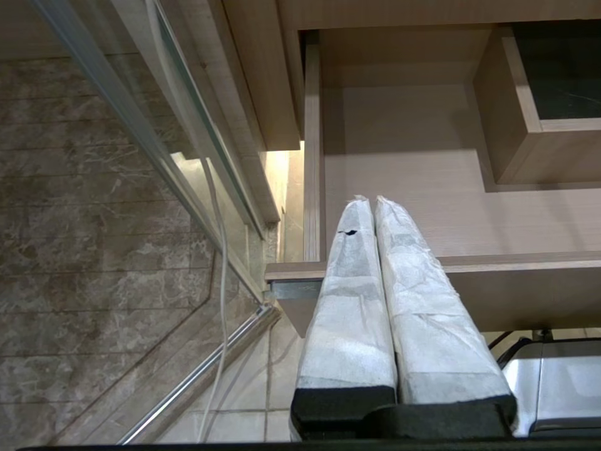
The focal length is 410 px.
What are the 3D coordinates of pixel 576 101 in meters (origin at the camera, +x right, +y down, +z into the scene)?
(0.425, -0.193, 0.591)

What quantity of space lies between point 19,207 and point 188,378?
1.640 feet

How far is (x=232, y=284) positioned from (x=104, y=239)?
0.272 metres

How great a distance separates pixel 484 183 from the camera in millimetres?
531

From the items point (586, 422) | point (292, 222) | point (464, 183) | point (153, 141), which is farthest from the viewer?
point (292, 222)

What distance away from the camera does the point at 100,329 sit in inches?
27.51

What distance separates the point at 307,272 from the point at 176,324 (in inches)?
18.13

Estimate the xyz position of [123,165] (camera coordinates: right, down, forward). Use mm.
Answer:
(-361, -123, 862)

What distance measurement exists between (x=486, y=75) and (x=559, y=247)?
0.253 metres

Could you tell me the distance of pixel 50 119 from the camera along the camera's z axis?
0.929 meters

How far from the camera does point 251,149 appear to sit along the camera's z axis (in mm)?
582

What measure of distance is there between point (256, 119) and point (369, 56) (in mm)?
186

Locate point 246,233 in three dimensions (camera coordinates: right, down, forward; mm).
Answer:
(-81, 12, 627)

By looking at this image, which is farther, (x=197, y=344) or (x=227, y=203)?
(x=197, y=344)

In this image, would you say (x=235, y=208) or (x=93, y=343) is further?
(x=93, y=343)

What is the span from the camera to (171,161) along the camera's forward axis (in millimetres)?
370

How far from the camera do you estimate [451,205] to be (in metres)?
0.521

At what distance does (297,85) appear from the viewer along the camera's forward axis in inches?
21.24

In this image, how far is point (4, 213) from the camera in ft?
2.713

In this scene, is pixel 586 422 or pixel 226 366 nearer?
pixel 586 422

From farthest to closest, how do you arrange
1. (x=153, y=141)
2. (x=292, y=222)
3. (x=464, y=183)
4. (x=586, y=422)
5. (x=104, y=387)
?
(x=292, y=222) → (x=104, y=387) → (x=464, y=183) → (x=586, y=422) → (x=153, y=141)

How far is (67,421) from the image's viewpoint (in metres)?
0.643

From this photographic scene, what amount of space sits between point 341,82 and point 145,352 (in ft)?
1.743
